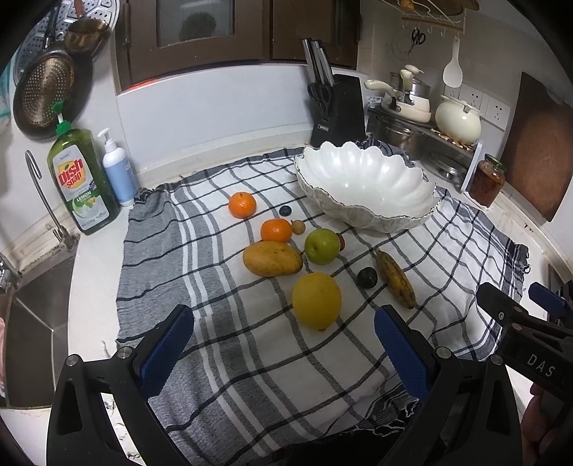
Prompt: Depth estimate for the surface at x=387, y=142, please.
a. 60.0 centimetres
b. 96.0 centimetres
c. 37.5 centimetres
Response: a

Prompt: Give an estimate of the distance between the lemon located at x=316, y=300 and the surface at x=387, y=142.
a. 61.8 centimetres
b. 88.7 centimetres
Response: a

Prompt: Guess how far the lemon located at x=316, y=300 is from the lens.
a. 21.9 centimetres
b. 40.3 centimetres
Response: a

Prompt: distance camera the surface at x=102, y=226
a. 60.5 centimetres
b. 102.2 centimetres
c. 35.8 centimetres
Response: c

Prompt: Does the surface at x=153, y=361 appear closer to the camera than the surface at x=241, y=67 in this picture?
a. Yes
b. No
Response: a

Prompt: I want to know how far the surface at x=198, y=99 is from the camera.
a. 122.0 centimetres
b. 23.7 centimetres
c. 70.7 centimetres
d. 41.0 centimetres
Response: d

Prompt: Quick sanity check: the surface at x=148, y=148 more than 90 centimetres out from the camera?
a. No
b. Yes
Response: a

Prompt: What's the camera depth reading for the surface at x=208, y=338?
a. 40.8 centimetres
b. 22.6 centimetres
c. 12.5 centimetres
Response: b

